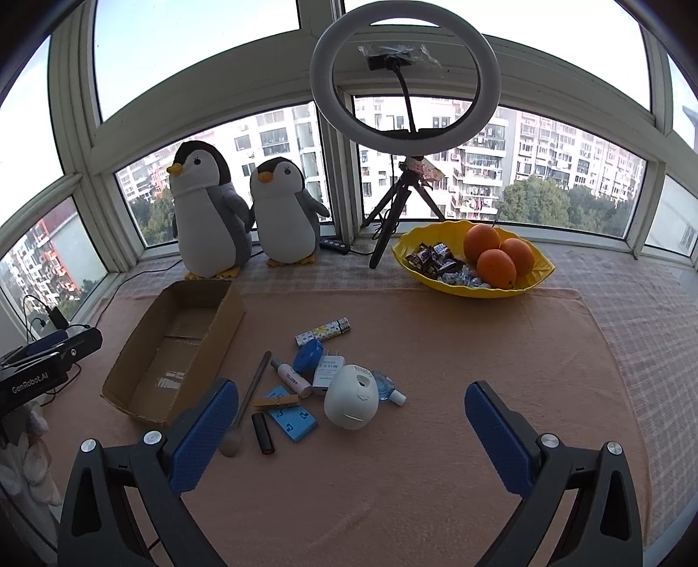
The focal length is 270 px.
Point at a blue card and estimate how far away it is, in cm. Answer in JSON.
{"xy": [292, 418], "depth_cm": 29.4}
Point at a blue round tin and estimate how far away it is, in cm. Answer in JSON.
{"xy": [307, 356], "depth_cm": 33.3}
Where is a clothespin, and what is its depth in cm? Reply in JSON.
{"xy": [275, 401], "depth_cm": 30.2}
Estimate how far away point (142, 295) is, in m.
0.53
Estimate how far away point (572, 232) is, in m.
0.54
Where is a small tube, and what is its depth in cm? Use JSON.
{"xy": [291, 378], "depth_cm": 32.2}
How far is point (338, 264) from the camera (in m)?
0.52
